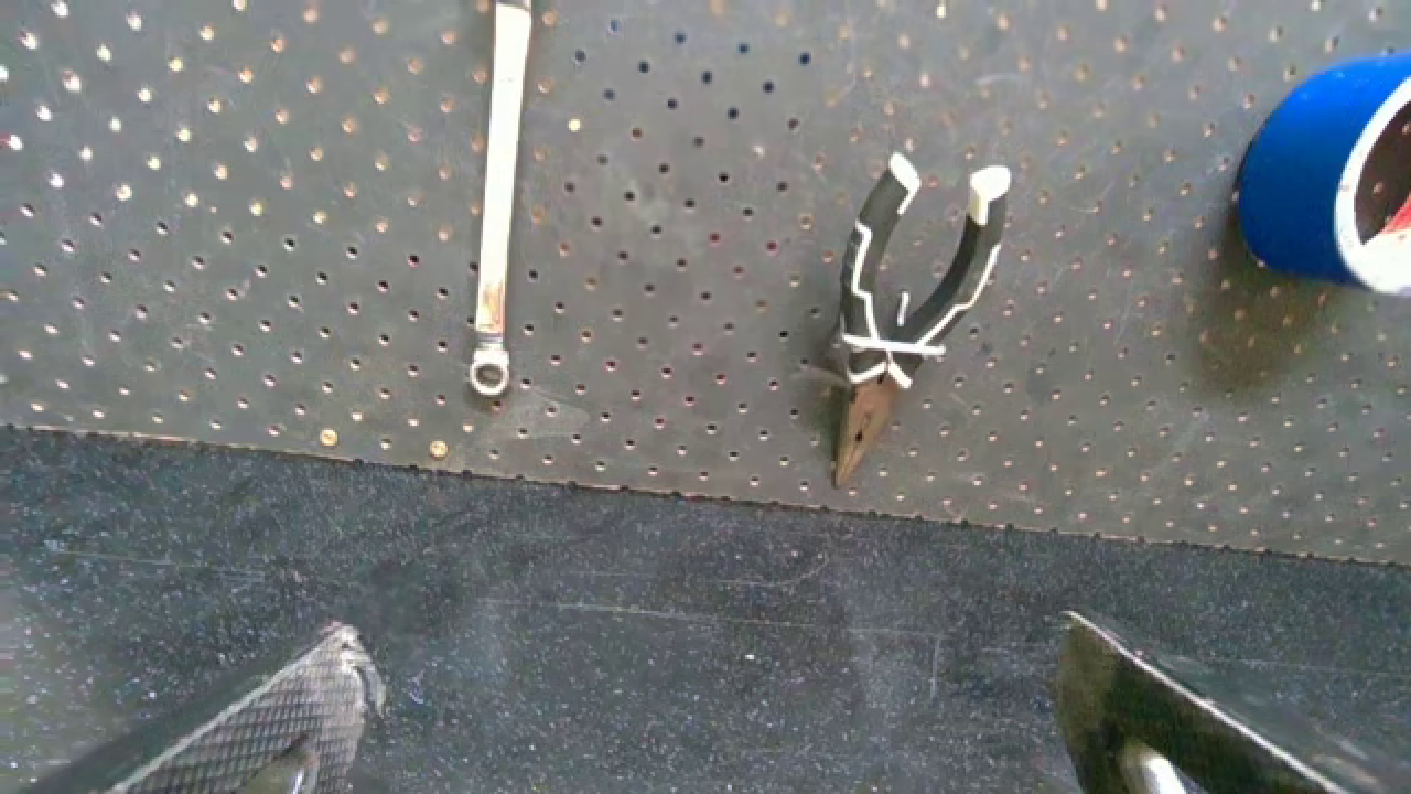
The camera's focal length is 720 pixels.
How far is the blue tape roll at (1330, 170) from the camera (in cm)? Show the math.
True size ≈ 8.8 cm
Edges: (1323, 71), (1323, 281)
Size in the image = 281 - 71 = 210 px
Depth = focal length × true size / size in the image = 720 × 8.8 / 210 = 30.2 cm
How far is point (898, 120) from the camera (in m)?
0.31
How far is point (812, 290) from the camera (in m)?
0.34
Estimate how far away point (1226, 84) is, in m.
0.31
